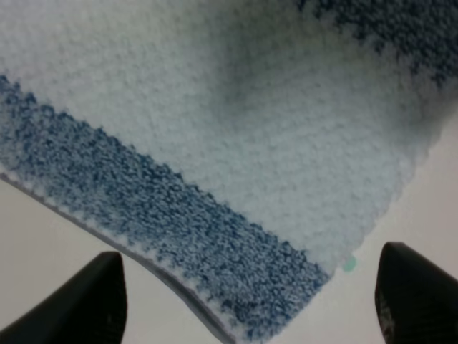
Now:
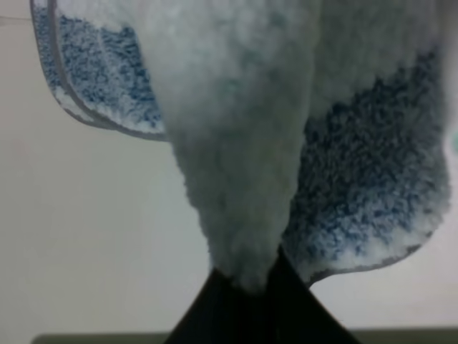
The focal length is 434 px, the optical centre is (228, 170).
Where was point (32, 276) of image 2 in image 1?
out of view
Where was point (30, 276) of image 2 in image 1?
out of view
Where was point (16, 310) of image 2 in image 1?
out of view
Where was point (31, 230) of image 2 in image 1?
out of view
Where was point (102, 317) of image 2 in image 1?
out of view
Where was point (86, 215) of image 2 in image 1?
out of view
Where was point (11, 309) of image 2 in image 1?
out of view
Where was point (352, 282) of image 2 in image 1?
out of view
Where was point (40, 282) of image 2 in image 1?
out of view
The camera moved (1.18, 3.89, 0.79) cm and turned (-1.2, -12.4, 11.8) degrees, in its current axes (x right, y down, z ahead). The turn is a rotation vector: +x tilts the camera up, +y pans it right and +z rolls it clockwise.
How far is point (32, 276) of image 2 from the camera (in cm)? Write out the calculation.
In image 1: out of view, so can't triangulate
Estimated depth ≈ 30.8 cm
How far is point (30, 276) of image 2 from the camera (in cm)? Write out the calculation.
In image 1: out of view, so can't triangulate
Estimated depth ≈ 30.9 cm
